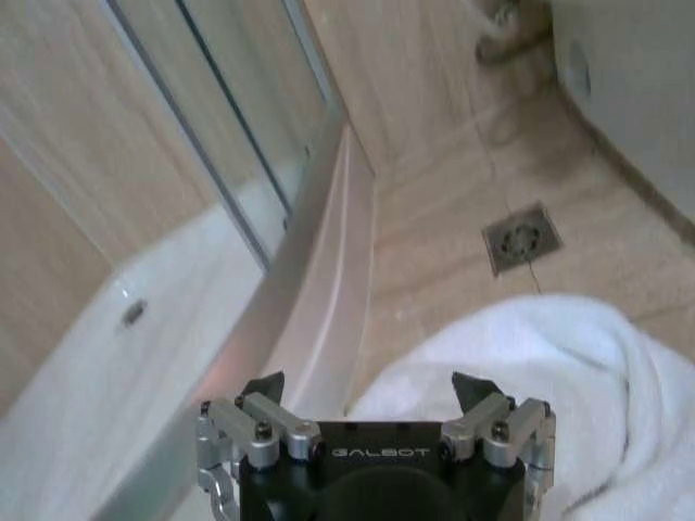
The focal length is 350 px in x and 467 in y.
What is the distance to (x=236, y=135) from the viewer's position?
1.637 ft

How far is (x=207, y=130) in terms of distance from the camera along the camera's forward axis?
477mm

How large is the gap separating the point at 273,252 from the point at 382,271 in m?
0.261

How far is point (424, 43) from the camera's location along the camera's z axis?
76.5cm

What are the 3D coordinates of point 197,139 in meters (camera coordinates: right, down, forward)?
(-0.204, -0.126, 0.470)

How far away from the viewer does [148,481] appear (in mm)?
388

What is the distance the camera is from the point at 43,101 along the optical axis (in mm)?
891

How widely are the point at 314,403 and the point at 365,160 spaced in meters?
0.541

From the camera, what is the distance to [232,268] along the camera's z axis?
0.811 meters

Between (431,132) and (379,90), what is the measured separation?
149 millimetres

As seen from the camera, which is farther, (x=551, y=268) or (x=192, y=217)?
(x=192, y=217)

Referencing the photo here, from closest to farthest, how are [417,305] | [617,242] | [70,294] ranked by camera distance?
[617,242] < [417,305] < [70,294]

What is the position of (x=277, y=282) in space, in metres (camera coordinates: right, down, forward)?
(-0.103, 0.019, 0.502)

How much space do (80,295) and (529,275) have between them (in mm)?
1181

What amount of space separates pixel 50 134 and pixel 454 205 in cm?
104.2

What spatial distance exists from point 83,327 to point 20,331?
5.24 inches

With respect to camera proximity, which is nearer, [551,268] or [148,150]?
[551,268]

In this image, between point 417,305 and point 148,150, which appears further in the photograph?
point 148,150

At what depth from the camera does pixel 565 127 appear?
2.232 ft

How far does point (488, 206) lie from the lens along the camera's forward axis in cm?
67.2

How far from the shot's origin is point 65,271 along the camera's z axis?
1014mm

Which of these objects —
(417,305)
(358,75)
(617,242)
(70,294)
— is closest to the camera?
(617,242)

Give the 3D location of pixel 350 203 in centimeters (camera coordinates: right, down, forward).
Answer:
(0.1, -9.8, 74.7)
